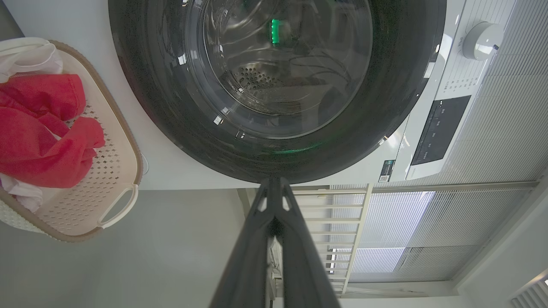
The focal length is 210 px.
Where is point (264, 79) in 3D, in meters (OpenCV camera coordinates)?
(-0.018, -0.141, 0.429)

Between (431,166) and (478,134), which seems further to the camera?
(478,134)

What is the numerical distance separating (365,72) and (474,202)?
6.630ft

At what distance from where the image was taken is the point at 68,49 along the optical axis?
329 millimetres

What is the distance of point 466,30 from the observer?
1.034 feet

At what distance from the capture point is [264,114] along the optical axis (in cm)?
45.3

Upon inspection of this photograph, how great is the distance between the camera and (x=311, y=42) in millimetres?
383

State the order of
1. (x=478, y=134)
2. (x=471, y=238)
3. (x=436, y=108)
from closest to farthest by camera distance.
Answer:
(x=436, y=108) → (x=478, y=134) → (x=471, y=238)

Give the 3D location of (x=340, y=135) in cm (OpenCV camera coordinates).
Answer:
(12.8, -2.3, 40.0)

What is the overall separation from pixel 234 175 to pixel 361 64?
329 millimetres

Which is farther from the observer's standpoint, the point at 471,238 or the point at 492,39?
the point at 471,238

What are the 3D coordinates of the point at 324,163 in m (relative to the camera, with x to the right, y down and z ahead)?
(0.102, 0.031, 0.419)

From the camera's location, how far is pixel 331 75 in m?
0.399

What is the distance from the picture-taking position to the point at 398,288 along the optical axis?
222.6cm

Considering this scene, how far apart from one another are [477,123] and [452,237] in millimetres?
1183

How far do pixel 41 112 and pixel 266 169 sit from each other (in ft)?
1.284

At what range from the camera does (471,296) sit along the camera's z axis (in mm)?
1904

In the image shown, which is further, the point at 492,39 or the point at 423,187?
the point at 423,187

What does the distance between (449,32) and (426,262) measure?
2.585m

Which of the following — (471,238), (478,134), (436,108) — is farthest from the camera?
(471,238)

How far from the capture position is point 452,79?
361 millimetres

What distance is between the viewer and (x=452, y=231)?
180.9 cm

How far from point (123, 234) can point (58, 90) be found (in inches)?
17.13
